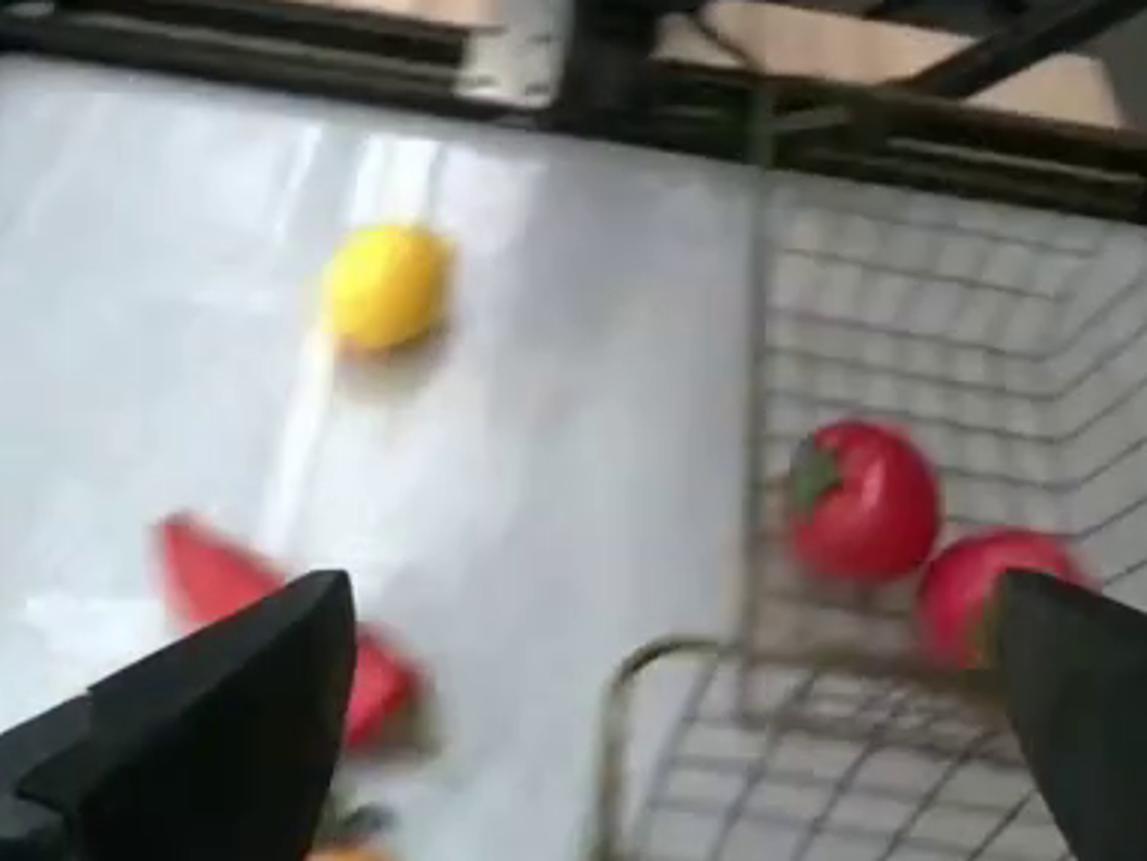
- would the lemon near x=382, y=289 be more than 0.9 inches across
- yes
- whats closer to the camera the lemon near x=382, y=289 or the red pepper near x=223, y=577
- The red pepper, by the look of it.
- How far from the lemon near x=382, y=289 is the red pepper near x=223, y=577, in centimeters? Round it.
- Estimated: 15 centimeters.
